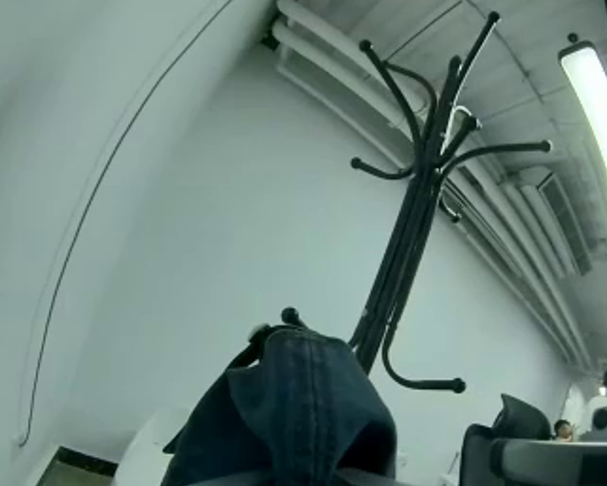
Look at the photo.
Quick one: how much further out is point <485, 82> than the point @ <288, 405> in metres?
about 1.53 metres
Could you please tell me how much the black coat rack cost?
Sorry, the photo can't show its price.
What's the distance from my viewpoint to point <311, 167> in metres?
about 1.82 metres
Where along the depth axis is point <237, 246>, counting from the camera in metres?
about 1.54 metres
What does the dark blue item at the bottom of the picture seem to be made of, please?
Fabric, possibly denim
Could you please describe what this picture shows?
A tilted indoor view shows a black coat rack with curved hooks against a pale wall, a dark blue fabric item hanging low on it, pipes along the ceiling, and a chair and desk at the lower right.
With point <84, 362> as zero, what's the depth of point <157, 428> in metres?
about -0.20 metres
